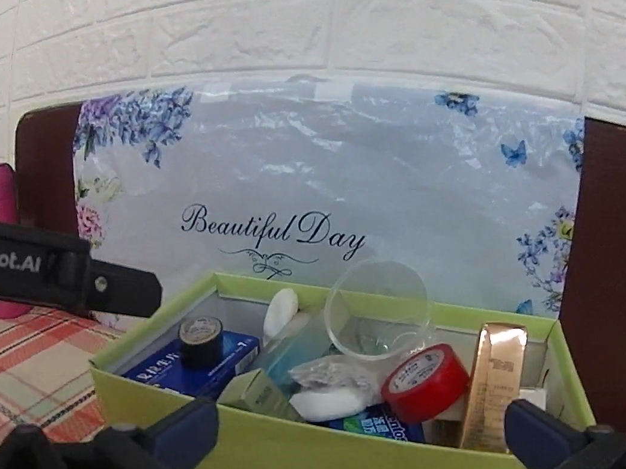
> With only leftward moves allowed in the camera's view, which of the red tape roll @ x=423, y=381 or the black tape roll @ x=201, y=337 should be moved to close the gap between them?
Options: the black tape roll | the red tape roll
the red tape roll
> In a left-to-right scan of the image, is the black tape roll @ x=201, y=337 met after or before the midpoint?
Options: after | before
before
